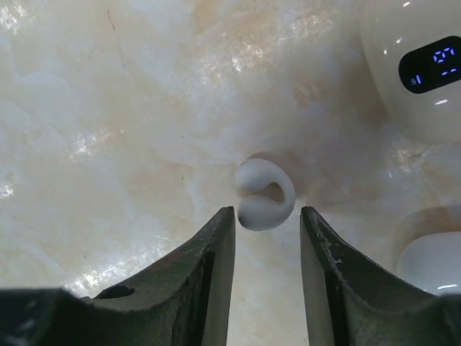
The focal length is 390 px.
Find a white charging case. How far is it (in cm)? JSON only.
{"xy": [449, 31], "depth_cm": 10.2}
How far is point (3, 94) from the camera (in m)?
0.164
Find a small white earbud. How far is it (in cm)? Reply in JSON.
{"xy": [263, 214], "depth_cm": 15.5}
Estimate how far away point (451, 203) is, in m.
0.145
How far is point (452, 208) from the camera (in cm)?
14.5
